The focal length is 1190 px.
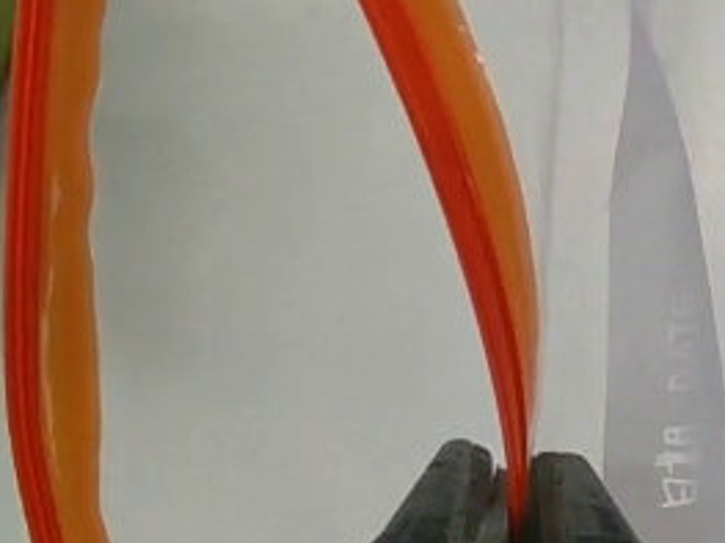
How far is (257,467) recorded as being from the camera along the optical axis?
1.404 feet

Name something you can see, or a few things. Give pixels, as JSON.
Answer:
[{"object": "zipper", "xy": [436, 139]}]

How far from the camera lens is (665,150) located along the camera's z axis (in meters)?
0.347

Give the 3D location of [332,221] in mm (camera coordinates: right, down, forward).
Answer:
(-9, -16, 413)

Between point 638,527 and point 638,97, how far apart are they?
129 mm

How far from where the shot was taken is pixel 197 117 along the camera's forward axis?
448 mm

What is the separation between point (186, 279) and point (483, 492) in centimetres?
32.7

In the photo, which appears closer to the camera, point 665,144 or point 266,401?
point 665,144

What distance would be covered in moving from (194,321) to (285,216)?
0.055 m

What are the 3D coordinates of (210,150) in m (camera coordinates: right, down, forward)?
(-0.053, -0.043, 0.444)

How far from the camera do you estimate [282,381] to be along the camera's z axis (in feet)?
1.387

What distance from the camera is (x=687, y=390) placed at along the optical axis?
34.0 cm

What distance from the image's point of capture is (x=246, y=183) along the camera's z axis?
43.4cm

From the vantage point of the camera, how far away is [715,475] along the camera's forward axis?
0.334 metres

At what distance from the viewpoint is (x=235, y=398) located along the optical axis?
434mm

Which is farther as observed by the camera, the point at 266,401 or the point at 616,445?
the point at 266,401

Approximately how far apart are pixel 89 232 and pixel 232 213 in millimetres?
70
